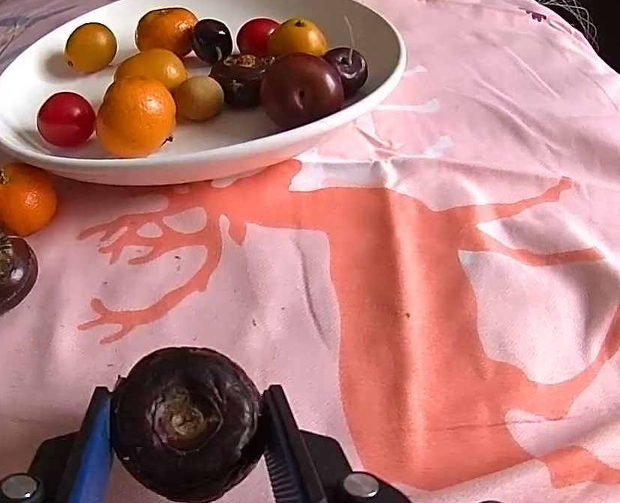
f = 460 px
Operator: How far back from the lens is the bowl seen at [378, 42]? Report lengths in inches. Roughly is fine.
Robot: 10 inches.
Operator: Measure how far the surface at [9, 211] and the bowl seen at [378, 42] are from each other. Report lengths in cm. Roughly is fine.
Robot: 23 centimetres.
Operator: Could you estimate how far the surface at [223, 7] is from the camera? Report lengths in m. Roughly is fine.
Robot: 0.33 metres.
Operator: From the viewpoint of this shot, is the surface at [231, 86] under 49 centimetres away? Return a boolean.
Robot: True
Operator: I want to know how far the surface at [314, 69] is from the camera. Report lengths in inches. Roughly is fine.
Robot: 8 inches.
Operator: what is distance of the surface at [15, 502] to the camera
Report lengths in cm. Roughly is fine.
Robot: 6 centimetres.
